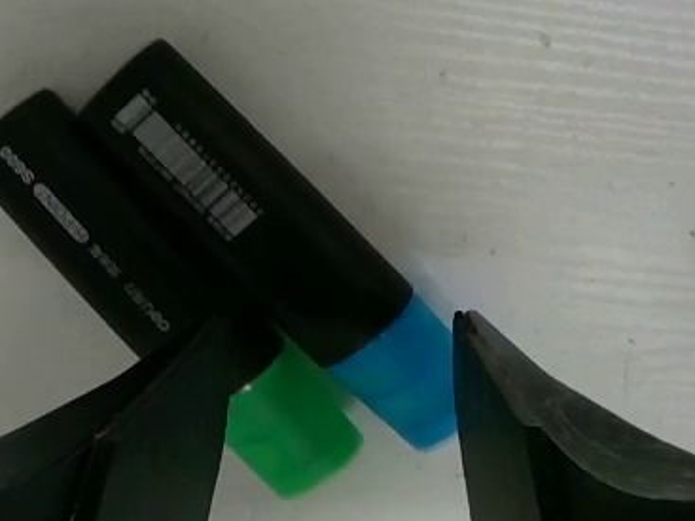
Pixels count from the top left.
At which pixel can you see the blue-capped marker, and how far away, in millimetres? (260,218), 148 mm
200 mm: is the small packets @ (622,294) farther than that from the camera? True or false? Can't see any small packets.
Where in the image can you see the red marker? No red marker in this image.
Give the depth of the green-capped marker @ (89,237) relative to the camera. Measure in millimetres. 151 mm.
